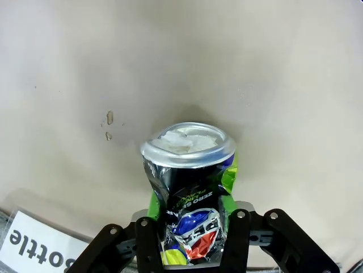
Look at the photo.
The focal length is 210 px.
- estimated 3D distance, the spot at (200,12) to the can seen at (190,188): 0.108 m
- the can seen at (190,188) or the spot at (243,196) farther away: The spot at (243,196)
- farther from camera (the spot at (240,140) vs the spot at (221,167)): The spot at (240,140)
- 3D distance between the spot at (249,76) and the spot at (221,167): 0.064 m
- shallower of the spot at (339,218) and the spot at (249,76): The spot at (249,76)
- depth reading for the spot at (200,12): 0.112 m
